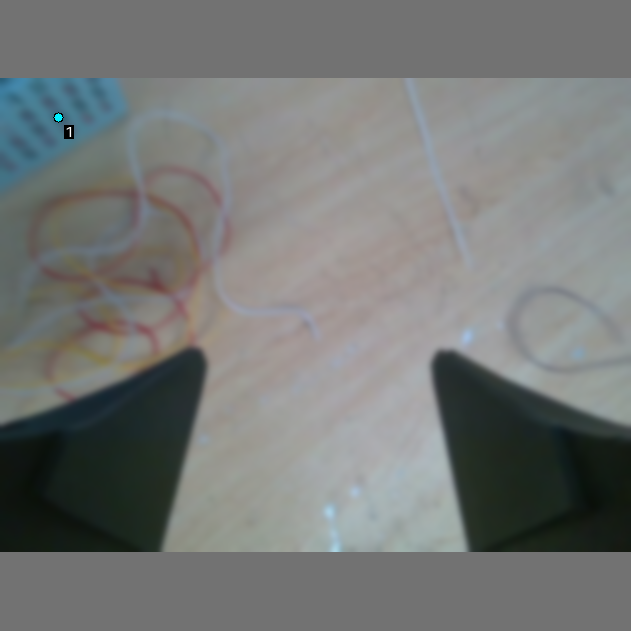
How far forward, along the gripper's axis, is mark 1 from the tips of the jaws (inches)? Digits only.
6.7
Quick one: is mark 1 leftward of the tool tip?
Yes.
